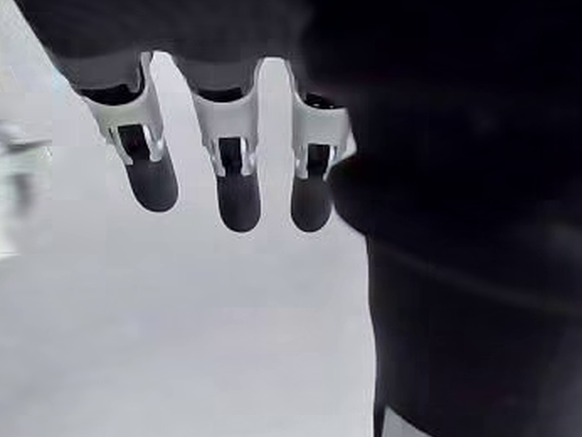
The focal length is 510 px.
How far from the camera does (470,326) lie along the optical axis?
0.063 meters

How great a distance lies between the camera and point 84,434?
1.957 feet

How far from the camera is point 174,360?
0.667 m

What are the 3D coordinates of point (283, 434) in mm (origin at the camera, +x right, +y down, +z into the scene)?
(-10, 256, 575)

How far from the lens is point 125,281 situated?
30.14 inches

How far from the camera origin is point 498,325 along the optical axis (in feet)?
0.211

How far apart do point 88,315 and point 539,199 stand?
2.485ft

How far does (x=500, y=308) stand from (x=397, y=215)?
0.084 ft

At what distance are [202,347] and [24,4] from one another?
0.647 m

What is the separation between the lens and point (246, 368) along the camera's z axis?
648 millimetres

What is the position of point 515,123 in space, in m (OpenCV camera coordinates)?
(0.020, -0.009, 0.046)

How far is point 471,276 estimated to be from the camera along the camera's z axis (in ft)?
0.156

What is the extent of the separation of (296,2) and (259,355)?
0.641m

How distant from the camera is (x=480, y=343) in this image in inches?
2.43

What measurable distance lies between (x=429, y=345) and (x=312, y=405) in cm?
57.8

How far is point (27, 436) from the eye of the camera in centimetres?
60.1

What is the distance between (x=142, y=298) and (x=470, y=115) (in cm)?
74.4

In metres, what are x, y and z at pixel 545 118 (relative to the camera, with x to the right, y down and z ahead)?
(0.023, -0.009, 0.045)
